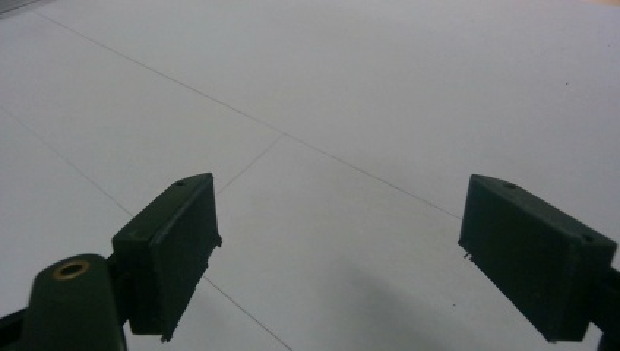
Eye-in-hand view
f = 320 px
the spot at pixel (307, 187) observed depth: 17.1cm.
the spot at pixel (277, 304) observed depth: 13.2cm.
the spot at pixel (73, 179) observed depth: 18.1cm.
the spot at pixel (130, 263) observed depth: 6.3cm.
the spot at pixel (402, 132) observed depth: 19.6cm.
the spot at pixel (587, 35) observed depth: 26.2cm.
